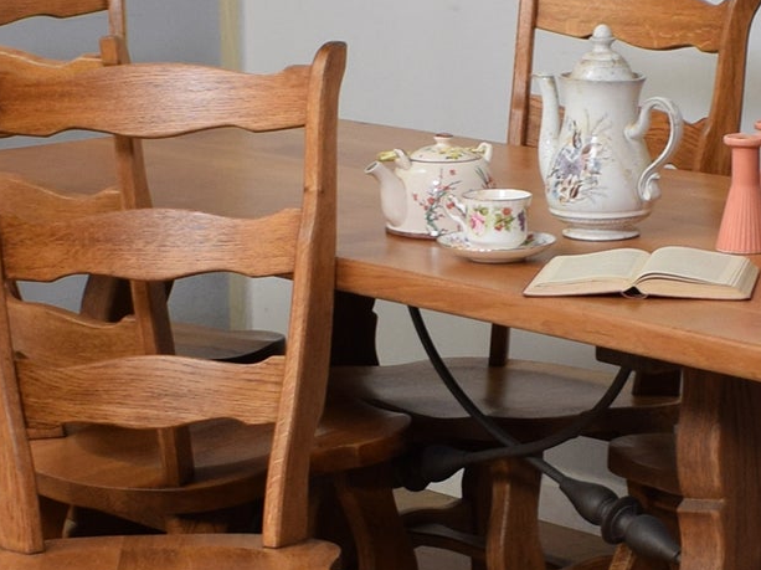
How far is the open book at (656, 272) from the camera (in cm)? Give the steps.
Edges: (539, 270), (759, 273)
Actual size: about 23.3 cm
Size in the image = sqrt((759 - 539)^2 + (273 - 270)^2) = 220 px
Focal length: about 2180 px
Depth = focal length * actual size / size in the image = 2180 * 23.3 / 220 = 230.9 cm
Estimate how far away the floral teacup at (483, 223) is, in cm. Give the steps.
Edges: (434, 215), (527, 221)
Actual size: about 10.5 cm
Size in the image = sqrt((527 - 434)^2 + (221 - 215)^2) = 93 px
Depth = focal length * actual size / size in the image = 2180 * 10.5 / 93 = 246.1 cm
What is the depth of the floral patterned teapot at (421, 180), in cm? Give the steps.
Edges: (366, 171), (489, 171)
Actual size: about 14.6 cm
Size in the image = 489 - 366 = 123 px
Depth = focal length * actual size / size in the image = 2180 * 14.6 / 123 = 258.8 cm
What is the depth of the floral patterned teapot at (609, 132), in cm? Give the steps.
Edges: (605, 24), (605, 241)
Actual size: about 25.7 cm
Size in the image = 241 - 24 = 217 px
Depth = focal length * actual size / size in the image = 2180 * 25.7 / 217 = 258.2 cm
